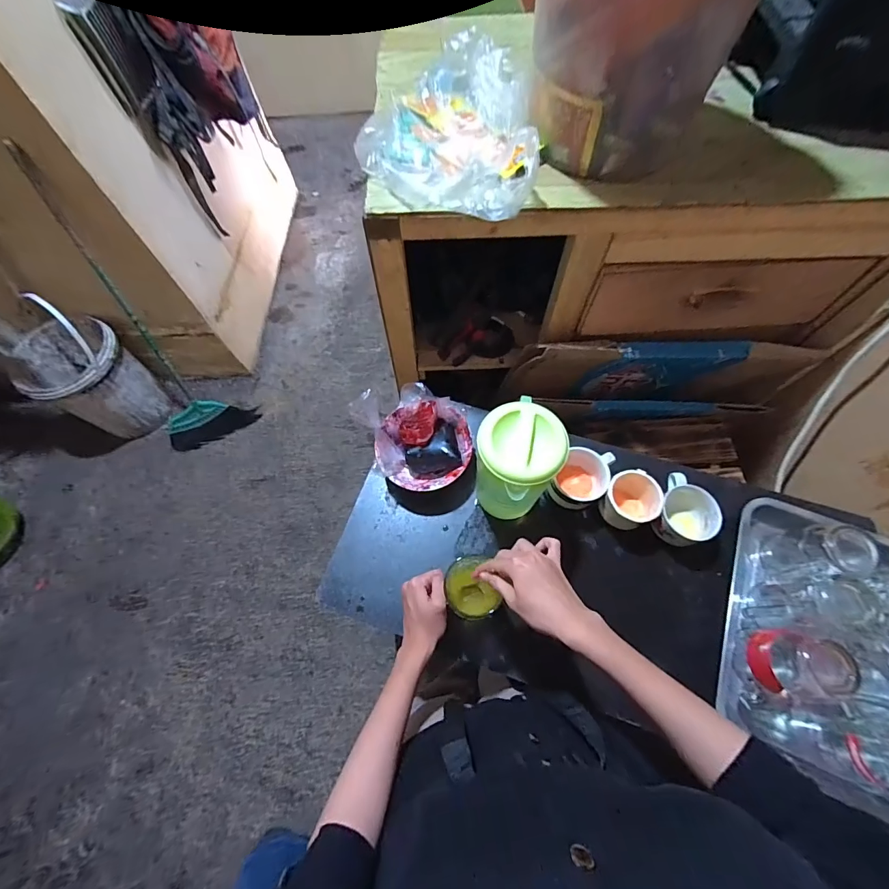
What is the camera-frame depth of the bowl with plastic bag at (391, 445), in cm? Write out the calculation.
Edge pixels: (352, 417), (466, 417)
Real span across the line of sight: about 18.5 cm
Span in the image = 466 - 352 = 114 px
Focal length: about 410 px
Distance = focal length * real span / span in the image = 410 * 18.5 / 114 = 66.5 cm
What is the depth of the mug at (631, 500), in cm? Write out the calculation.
Edge pixels: (600, 502), (664, 501)
Real span across the line of sight: about 9.8 cm
Span in the image = sqrt((664 - 600)^2 + (502 - 501)^2) = 64 px
Distance = focal length * real span / span in the image = 410 * 9.8 / 64 = 62.8 cm
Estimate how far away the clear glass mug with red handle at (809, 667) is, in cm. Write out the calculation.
Edge pixels: (745, 659), (858, 667)
Real span across the line of sight: about 13.9 cm
Span in the image = sqrt((858 - 745)^2 + (667 - 659)^2) = 113 px
Distance = focal length * real span / span in the image = 410 * 13.9 / 113 = 50.4 cm
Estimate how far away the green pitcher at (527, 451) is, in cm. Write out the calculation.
Edge pixels: (522, 396), (522, 516)
Real span across the line of sight: about 17.2 cm
Span in the image = 516 - 396 = 120 px
Distance = focal length * real span / span in the image = 410 * 17.2 / 120 = 58.8 cm
